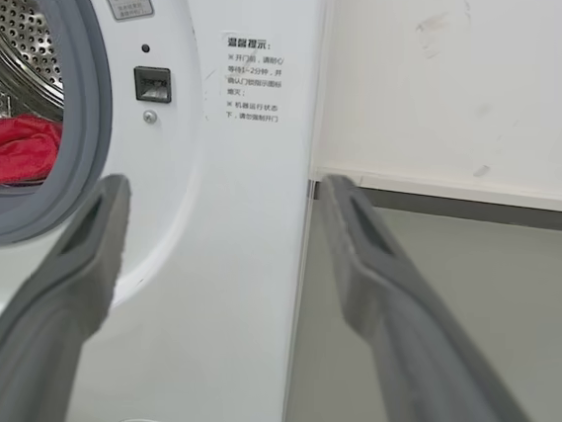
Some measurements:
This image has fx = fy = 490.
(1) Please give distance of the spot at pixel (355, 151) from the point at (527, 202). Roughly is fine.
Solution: 32cm
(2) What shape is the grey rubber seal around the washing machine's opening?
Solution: Round, like a ring
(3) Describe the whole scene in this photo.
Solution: A white front-loading washing machine stands on the left with its door opening uncovered, showing a perforated metal drum and some red fabric inside. To its right are a scuffed white surface and a plain grey area below it. Two grey gripper fingers reach into the view from the bottom left and bottom right.
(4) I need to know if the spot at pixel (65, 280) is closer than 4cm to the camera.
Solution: no
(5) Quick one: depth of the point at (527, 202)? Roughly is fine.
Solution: 94cm
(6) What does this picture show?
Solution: It shows a robot gripper's two grey fingers in front of an open white washing machine with red cloth in its drum.
